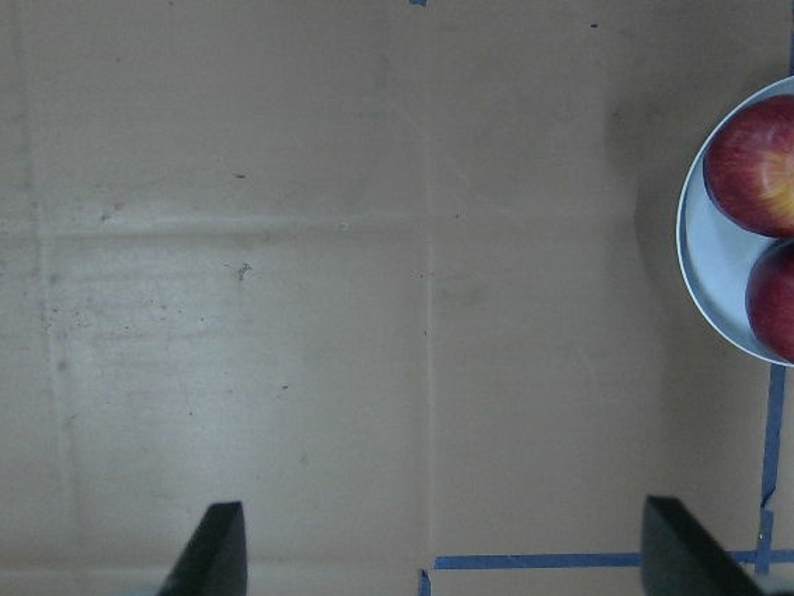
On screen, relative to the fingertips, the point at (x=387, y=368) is higher.
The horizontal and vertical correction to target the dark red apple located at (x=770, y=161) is 0.185 m to the right and 0.102 m up.
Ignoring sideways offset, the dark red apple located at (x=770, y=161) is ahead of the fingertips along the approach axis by 0.193 m.
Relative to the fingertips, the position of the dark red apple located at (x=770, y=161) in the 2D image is higher.
